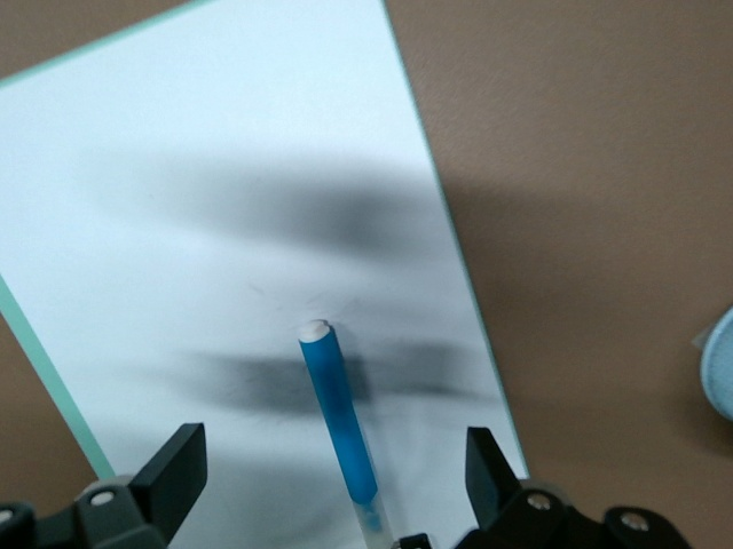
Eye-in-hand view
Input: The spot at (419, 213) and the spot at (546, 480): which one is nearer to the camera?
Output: spot at (419, 213)
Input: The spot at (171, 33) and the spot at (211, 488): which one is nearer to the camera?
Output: spot at (171, 33)
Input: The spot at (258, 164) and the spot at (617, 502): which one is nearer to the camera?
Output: spot at (258, 164)
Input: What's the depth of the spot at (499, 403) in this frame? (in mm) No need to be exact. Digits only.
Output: 227
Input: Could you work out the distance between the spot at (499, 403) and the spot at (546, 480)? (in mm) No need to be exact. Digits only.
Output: 56
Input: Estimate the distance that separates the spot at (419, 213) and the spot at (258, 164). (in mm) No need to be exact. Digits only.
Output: 76
